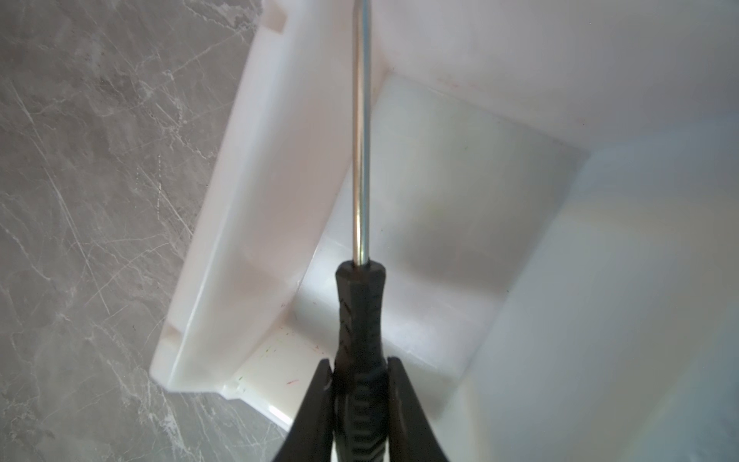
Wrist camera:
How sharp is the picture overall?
Somewhat soft and slightly blurry.
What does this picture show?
A black gripper holds a tool with a black handle and a thin metal shaft above an empty-looking white plastic bin on a grey marbled surface.
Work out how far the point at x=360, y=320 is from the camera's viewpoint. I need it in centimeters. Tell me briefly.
Roughly 7.9 centimetres from the viewpoint.
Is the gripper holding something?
Yes, the gripper is holding a tool by its handle.
